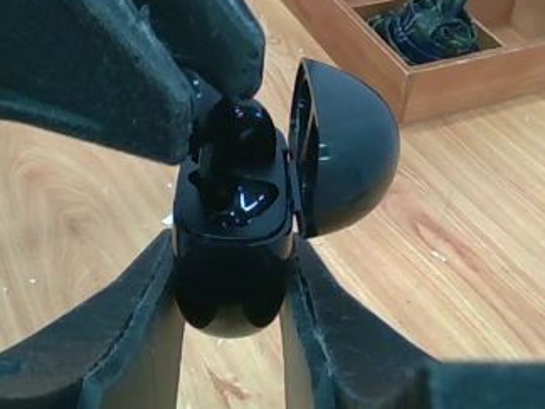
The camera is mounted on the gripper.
Depth estimate for the surface at (x=337, y=303), please. (Unit: cm) Reply in plain English.
=> Somewhere near 10.2 centimeters.
Which object, the surface at (x=158, y=217) or the surface at (x=66, y=79), has more distance to the camera? Reply in plain English.
=> The surface at (x=158, y=217) is more distant.
From where this photo was taken, how far away is the surface at (x=384, y=169) (cm)? Reply in plain English.
=> 10.7 centimeters or so.
Between the surface at (x=436, y=133) and the surface at (x=503, y=116), how far is it (cm)? Reply in plain English.
=> ~6.1 centimeters
The surface at (x=332, y=197) or the surface at (x=436, y=133), which one's closer? Reply in plain English.
=> Looks like the surface at (x=332, y=197).
